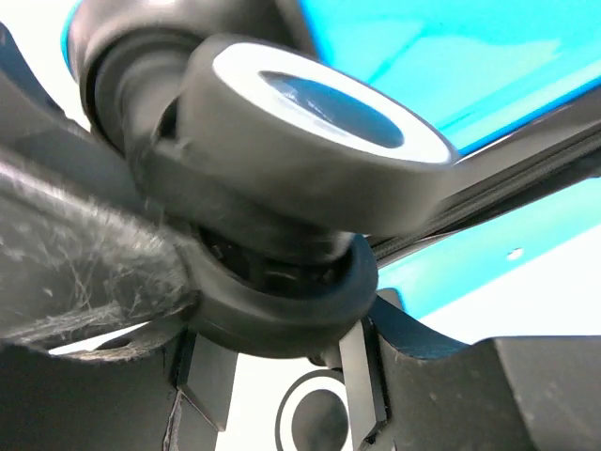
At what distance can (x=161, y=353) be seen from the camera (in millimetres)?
70

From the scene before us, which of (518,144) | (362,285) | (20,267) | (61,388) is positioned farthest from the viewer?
(518,144)

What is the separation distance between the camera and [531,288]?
0.236 metres

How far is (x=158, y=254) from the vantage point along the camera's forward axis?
7.2 cm

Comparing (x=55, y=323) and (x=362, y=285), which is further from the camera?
(x=362, y=285)

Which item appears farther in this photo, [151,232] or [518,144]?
[518,144]

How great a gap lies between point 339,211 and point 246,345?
33 millimetres

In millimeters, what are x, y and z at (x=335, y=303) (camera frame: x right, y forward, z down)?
(7, 82, 17)

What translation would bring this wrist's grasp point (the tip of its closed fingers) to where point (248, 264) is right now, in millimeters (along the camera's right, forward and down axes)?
(-6, -70, -11)

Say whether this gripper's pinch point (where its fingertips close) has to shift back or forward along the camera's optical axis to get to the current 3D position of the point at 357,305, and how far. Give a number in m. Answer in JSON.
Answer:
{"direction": "back", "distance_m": 0.063}

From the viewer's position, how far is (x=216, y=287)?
0.073m

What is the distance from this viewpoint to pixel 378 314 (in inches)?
3.78

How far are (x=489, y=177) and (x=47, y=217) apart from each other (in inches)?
6.92

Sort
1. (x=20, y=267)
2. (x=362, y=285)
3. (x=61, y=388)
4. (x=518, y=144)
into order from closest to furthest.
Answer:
(x=61, y=388), (x=20, y=267), (x=362, y=285), (x=518, y=144)

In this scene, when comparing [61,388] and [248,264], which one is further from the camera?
[248,264]

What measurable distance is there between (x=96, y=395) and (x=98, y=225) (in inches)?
1.35

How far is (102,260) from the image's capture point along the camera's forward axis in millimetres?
70

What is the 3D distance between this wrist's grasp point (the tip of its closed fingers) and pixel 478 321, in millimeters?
152

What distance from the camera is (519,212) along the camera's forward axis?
0.204 meters

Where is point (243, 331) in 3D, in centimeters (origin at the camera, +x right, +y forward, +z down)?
(-1.2, 7.4, 2.1)

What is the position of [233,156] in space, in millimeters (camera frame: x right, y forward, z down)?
(-12, 67, -13)

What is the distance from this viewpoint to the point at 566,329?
21.5 cm

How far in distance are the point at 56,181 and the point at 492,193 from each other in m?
0.183

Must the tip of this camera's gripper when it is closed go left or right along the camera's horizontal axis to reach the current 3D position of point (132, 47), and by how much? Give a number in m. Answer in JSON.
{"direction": "left", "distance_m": 0.045}

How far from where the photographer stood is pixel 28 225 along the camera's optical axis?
2.60 inches

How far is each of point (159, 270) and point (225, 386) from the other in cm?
4.5

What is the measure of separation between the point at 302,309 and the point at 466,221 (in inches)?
5.91
